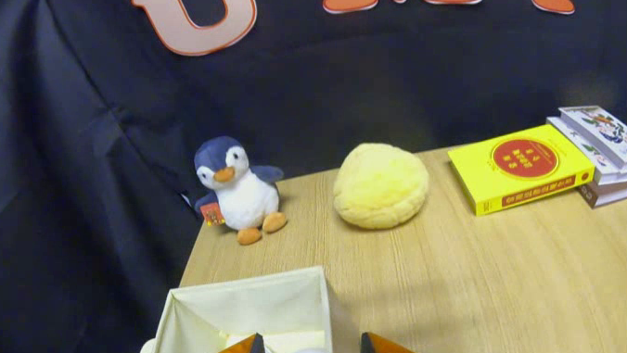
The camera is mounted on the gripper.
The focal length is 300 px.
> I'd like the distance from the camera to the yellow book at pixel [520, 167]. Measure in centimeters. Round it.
46 centimeters.
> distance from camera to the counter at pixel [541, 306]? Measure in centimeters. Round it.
29 centimeters.
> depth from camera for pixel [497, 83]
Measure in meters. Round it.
0.59 meters.
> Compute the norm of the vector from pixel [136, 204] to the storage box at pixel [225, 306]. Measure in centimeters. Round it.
70 centimeters.
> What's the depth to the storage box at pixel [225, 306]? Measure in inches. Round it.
13 inches.
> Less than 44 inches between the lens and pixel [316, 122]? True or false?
True.
